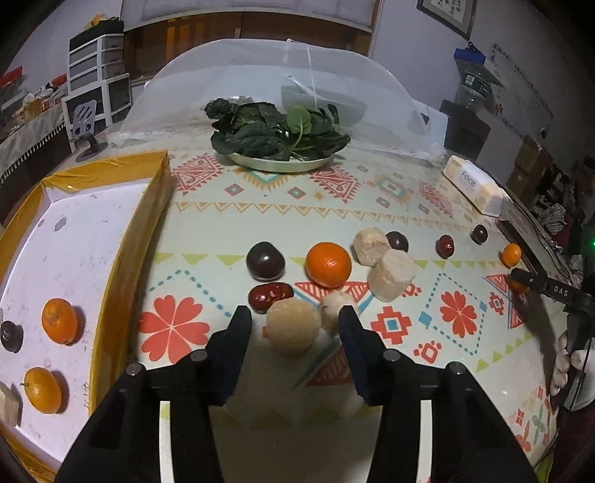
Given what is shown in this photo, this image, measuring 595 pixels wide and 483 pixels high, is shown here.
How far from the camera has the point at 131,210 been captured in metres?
0.20

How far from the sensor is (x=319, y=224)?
0.740ft

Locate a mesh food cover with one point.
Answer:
(283,78)

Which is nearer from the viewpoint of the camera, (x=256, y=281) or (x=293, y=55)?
(x=256, y=281)

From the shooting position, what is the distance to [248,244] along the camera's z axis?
19.5 centimetres

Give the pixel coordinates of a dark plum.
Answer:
(10,336)

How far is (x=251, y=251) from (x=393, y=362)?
0.405 feet

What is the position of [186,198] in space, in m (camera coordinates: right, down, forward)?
(-0.119, -0.059, 0.226)

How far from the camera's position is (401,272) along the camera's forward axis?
158 millimetres

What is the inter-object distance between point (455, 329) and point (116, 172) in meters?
0.41

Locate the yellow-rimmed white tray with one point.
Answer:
[123,238]

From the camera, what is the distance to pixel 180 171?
263mm

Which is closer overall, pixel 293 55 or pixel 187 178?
pixel 187 178

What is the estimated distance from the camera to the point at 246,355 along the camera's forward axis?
5.19 inches

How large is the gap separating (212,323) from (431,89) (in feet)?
6.04

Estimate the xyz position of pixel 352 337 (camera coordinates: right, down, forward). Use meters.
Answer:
(0.023, 0.035, 0.087)

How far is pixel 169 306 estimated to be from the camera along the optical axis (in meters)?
0.14

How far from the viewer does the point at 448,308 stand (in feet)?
0.58

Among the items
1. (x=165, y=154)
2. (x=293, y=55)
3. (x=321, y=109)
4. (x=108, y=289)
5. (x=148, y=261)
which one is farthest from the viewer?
(x=293, y=55)

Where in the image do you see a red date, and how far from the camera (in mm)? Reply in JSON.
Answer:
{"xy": [270, 295], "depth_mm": 145}

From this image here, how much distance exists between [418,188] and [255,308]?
0.34 meters
